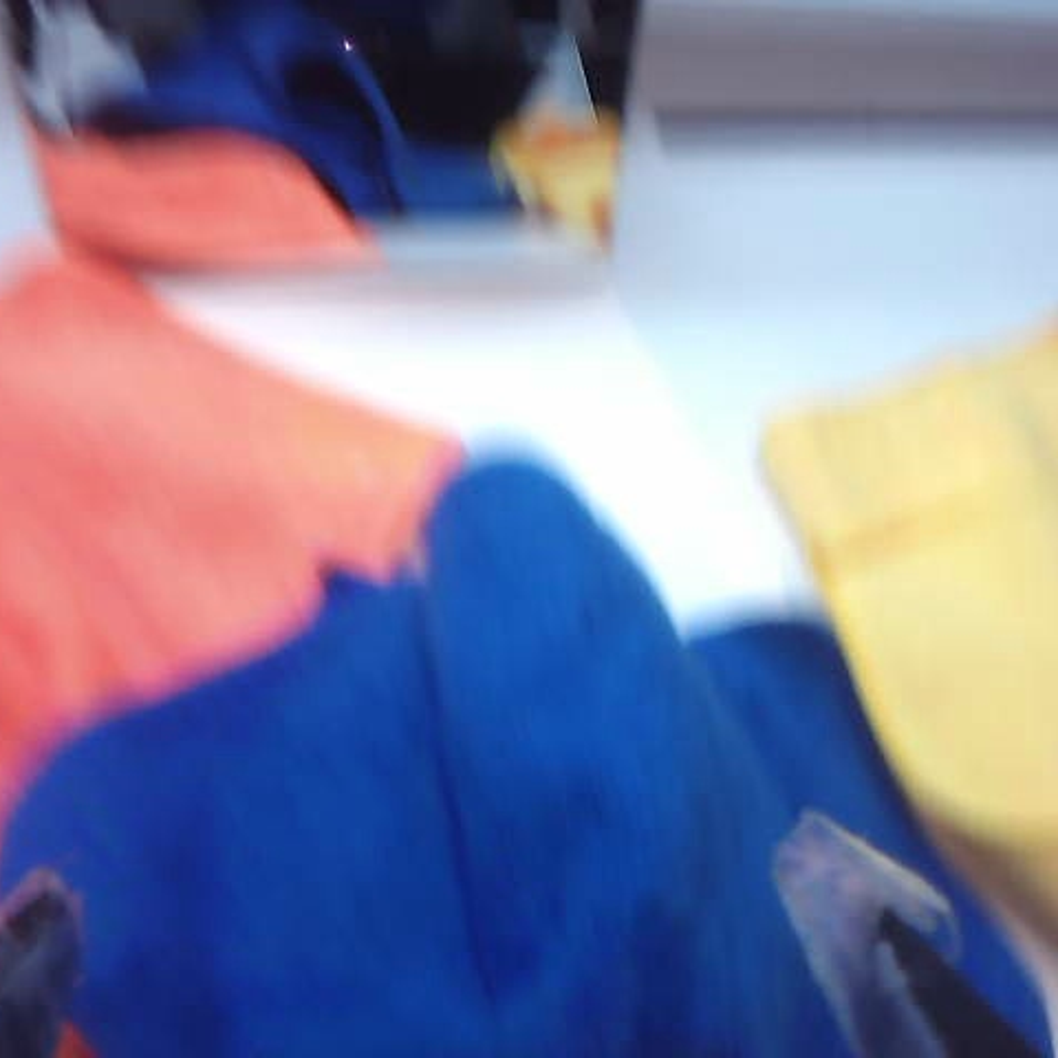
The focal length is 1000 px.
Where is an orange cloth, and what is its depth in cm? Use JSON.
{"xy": [206, 197], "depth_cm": 33.8}
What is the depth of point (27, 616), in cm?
23.2
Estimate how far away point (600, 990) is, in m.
0.150
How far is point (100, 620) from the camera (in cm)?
23.9
